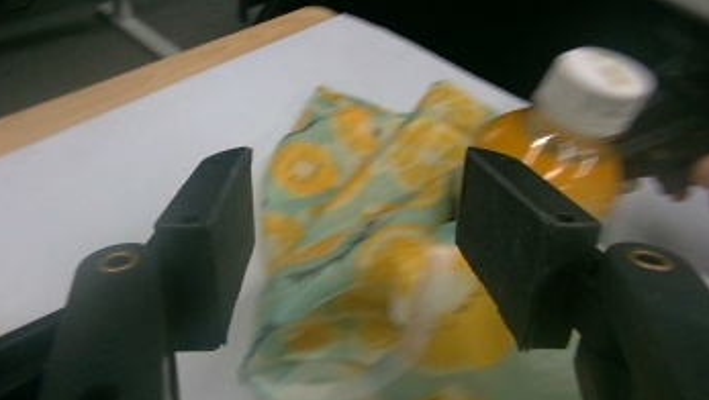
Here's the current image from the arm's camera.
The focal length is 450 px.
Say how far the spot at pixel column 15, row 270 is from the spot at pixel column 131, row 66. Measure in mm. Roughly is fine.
1430
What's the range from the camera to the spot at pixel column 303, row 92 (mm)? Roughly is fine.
405
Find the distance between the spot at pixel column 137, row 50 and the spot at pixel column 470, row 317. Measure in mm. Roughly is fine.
1699
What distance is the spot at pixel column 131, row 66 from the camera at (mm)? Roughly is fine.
1458
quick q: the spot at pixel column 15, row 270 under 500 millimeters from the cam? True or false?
true
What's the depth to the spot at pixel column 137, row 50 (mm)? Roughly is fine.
1532
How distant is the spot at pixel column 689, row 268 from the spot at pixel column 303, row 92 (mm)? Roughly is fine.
366
